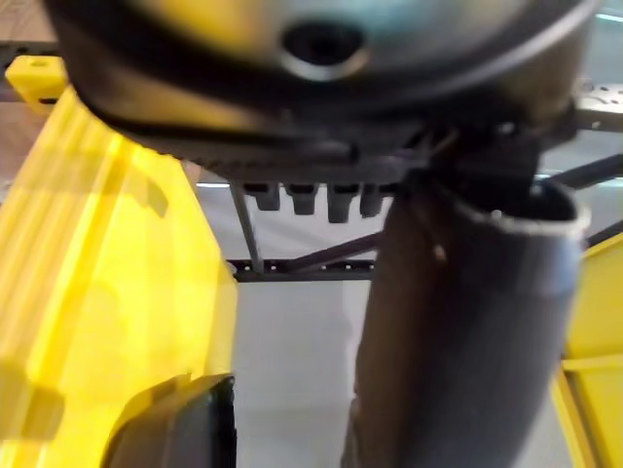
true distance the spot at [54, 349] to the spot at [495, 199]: 177 millimeters.
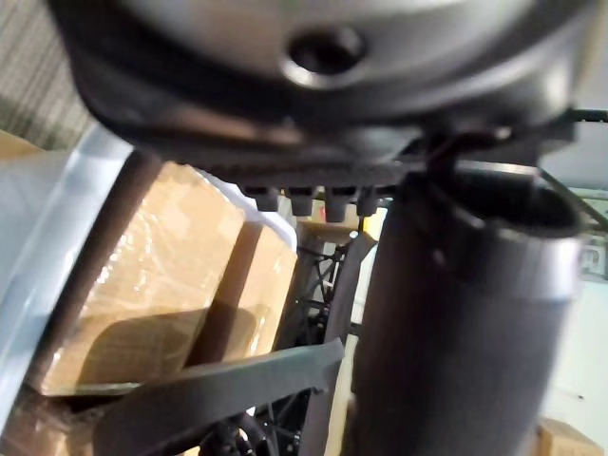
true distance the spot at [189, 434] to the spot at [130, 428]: 31 millimeters.
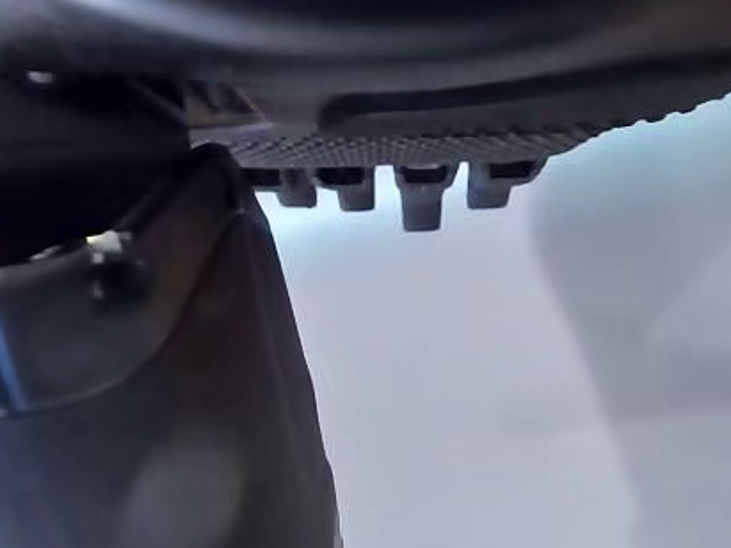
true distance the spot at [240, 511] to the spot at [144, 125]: 47 millimeters.
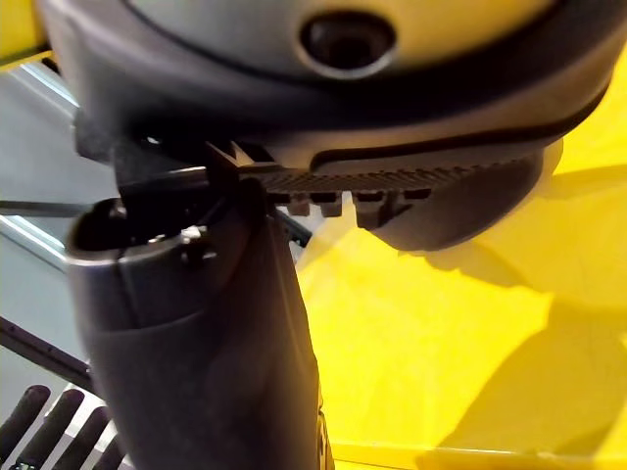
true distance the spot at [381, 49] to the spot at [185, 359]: 59 millimeters.
